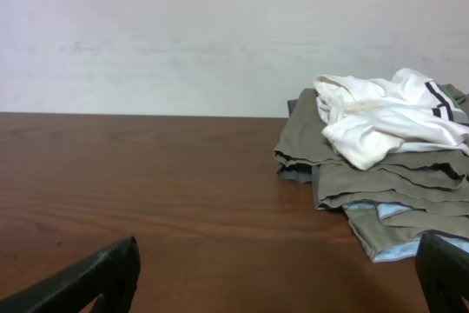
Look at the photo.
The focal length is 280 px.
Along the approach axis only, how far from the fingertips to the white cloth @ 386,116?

275 millimetres.

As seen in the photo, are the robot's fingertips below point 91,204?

Yes.

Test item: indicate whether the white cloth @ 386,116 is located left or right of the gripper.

That's right.

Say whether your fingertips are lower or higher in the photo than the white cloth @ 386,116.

In the photo, the fingertips appear lower than the white cloth @ 386,116.

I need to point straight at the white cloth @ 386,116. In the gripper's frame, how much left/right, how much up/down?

It's 140 millimetres right and 33 millimetres down.

